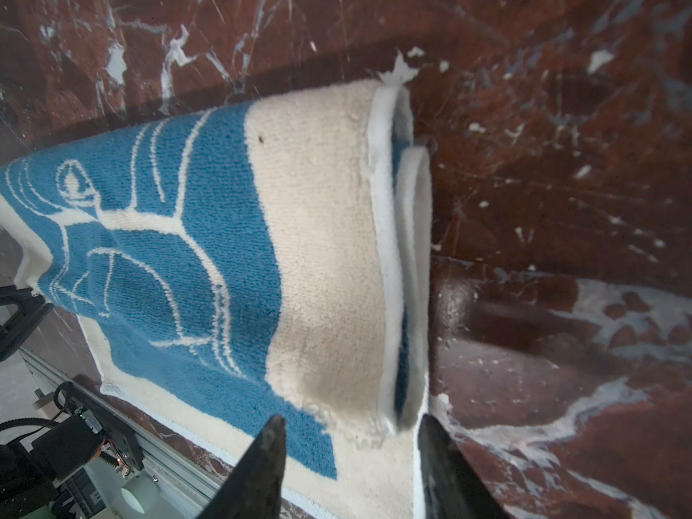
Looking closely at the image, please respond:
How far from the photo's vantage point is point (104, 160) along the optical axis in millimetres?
144

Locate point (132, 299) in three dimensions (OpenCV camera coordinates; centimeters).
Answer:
(-12.1, 2.1, 16.7)

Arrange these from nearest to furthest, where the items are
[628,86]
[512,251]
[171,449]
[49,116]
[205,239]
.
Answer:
[628,86] < [512,251] < [205,239] < [49,116] < [171,449]

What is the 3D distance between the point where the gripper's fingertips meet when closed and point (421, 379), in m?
0.03

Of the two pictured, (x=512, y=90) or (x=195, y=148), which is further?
(x=195, y=148)

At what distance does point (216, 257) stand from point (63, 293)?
0.616ft

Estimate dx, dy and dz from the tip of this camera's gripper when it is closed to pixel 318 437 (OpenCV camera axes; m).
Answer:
(-0.016, 0.044, 0.071)

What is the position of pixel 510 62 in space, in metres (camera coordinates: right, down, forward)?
(0.045, -0.050, 0.079)

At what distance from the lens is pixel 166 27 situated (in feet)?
0.43

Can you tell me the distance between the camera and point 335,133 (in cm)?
8.2

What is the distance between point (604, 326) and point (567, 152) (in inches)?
2.04

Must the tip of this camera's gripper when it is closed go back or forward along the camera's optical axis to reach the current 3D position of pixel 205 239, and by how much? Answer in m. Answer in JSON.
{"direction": "forward", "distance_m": 0.034}

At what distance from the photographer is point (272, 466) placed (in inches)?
3.05

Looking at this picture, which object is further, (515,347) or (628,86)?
(515,347)

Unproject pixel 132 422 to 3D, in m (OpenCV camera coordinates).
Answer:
(-0.270, 0.194, 0.372)

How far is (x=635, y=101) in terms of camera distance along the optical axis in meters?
0.07

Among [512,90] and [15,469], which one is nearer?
[512,90]

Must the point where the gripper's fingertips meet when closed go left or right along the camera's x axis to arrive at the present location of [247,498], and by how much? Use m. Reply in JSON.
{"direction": "left", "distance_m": 0.021}

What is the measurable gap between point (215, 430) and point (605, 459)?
0.24 metres

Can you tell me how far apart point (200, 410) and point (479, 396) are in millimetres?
210

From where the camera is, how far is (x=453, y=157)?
0.09 metres

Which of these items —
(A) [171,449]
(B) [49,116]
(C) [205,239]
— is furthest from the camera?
(A) [171,449]

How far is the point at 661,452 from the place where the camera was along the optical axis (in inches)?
3.68

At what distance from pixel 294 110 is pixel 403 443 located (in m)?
0.14

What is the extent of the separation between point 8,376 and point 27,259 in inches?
21.92

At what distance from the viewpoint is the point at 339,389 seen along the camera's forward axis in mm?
99

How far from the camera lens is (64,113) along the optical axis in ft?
0.65
